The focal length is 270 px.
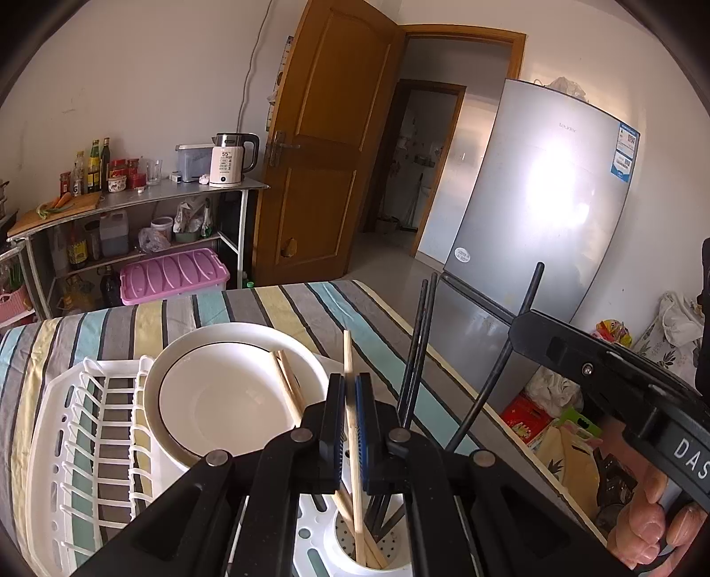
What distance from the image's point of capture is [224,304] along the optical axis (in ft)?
1.28

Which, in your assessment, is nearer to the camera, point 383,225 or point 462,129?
point 462,129

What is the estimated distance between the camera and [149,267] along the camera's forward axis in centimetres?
105.8

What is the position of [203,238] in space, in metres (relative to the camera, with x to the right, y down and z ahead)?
(-0.800, -0.391, 1.284)

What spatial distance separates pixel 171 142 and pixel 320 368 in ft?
4.79

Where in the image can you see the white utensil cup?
(342, 551)

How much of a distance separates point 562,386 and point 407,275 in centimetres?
183.7

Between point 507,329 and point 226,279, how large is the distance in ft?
3.87

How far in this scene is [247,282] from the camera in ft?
4.51

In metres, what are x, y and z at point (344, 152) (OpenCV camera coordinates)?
(-0.044, -0.933, 1.410)

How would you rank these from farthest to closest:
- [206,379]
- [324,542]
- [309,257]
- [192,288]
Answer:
[309,257]
[192,288]
[206,379]
[324,542]

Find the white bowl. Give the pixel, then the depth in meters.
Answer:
[222,399], 0.210 meters

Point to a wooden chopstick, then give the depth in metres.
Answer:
(349, 355), 0.143 metres

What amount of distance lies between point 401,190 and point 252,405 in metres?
3.71

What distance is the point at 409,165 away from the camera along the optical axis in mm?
3290

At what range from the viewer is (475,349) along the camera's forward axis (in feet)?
3.00

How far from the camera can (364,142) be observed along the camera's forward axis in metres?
1.46

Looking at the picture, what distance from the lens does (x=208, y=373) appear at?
0.697ft

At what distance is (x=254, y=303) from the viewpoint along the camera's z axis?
413 mm

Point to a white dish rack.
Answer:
(89,444)

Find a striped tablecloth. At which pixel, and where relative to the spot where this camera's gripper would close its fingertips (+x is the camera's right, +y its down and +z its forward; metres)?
(266,306), offset (-0.134, -0.042, 0.286)

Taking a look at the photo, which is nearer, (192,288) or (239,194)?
(192,288)

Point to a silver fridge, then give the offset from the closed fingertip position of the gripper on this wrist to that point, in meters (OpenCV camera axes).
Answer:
(533, 222), offset (0.549, -0.304, 0.533)
